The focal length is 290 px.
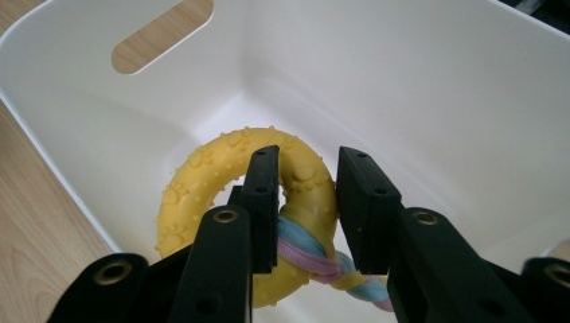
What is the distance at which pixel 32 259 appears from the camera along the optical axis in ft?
0.770

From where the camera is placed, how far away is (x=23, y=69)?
5.42 inches

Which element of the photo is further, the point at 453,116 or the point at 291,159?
the point at 453,116

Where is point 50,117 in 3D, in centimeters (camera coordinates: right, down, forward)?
(-11.5, -2.1, 14.3)

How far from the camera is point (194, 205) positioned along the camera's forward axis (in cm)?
10.5

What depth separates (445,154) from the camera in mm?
215

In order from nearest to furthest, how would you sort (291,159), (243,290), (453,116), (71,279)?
(243,290) → (291,159) → (453,116) → (71,279)

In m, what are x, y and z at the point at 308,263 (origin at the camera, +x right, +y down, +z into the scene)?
(0.007, 0.031, 0.088)

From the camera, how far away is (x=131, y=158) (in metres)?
0.227

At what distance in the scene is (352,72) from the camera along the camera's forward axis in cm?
22.6

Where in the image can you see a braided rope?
(323, 259)

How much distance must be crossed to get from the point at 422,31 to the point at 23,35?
204 mm

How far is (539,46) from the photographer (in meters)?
0.134

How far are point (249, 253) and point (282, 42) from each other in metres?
0.229

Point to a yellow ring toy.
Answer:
(198, 185)

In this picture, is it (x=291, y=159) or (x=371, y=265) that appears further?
(x=291, y=159)

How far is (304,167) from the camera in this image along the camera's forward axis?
0.342ft

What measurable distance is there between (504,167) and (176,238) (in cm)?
19.7

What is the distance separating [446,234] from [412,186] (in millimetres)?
196
